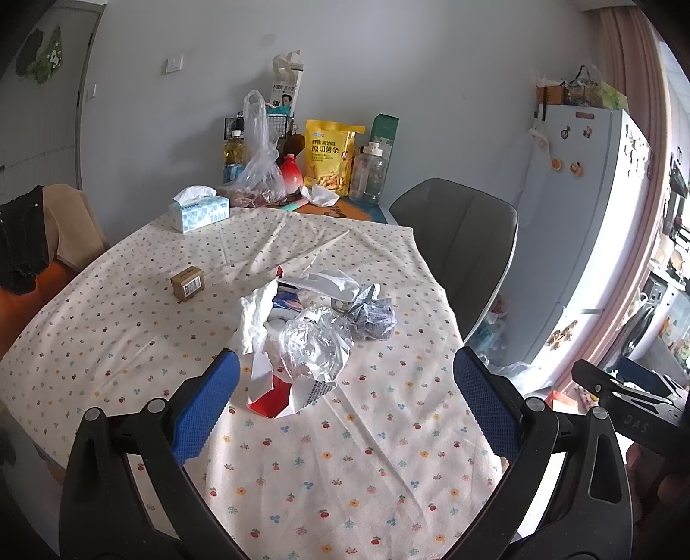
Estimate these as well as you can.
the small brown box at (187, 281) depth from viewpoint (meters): 0.326
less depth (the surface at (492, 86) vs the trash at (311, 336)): trash at (311, 336)
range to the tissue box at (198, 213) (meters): 0.534
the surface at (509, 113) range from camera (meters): 0.902
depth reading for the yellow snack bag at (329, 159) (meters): 0.865
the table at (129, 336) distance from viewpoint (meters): 0.249
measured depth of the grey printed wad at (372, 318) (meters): 0.306
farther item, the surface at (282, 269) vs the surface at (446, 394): surface at (282, 269)
